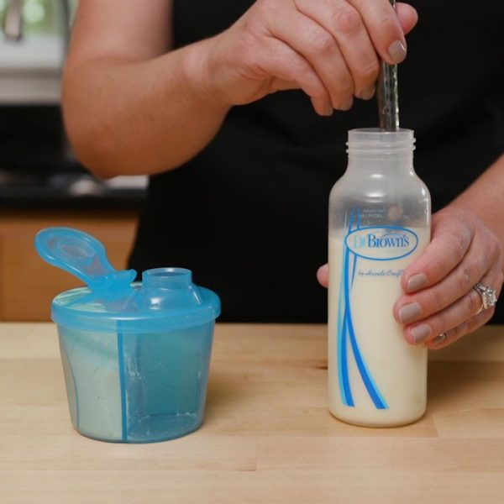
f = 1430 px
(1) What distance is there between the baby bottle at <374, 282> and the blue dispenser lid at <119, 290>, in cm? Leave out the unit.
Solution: 14.4
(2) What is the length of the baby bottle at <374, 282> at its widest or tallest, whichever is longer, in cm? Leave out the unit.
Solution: 16.4
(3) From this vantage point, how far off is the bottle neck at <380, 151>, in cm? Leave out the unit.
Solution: 78.5
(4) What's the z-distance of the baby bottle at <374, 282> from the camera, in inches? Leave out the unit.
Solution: 31.1
